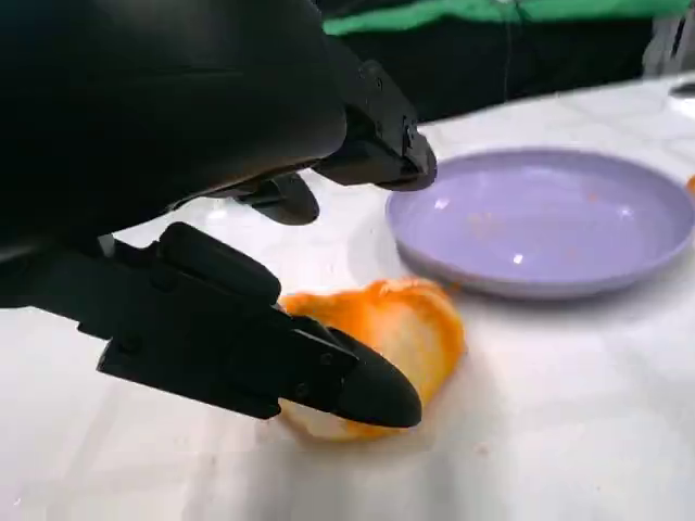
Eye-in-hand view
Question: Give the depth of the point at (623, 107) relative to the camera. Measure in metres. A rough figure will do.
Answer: about 0.52 m

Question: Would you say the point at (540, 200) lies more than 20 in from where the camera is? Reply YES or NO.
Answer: NO

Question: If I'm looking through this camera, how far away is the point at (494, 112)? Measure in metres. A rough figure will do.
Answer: about 0.58 m

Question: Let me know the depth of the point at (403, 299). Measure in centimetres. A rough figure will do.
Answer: about 20 cm

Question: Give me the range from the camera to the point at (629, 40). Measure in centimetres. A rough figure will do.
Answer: about 85 cm

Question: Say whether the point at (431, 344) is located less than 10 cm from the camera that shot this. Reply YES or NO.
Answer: NO

